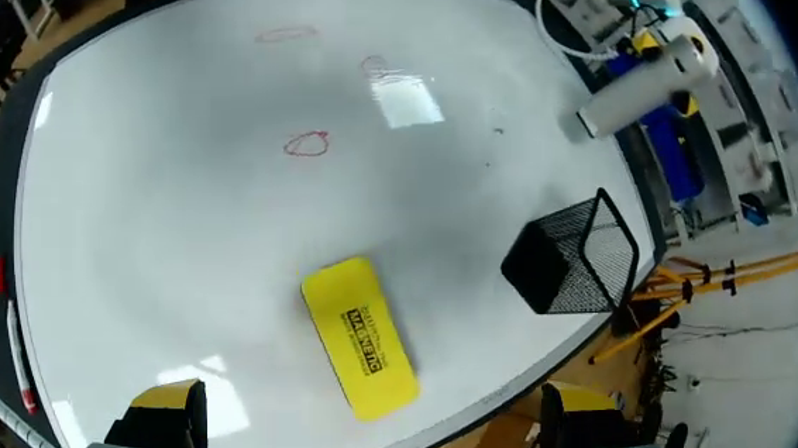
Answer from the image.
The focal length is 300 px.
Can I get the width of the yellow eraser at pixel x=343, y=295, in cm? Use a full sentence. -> The width across the yellow eraser at pixel x=343, y=295 works out to 4.7 cm.
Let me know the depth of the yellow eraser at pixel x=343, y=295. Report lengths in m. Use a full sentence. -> Measured from the camera, the yellow eraser at pixel x=343, y=295 is 0.192 m away.
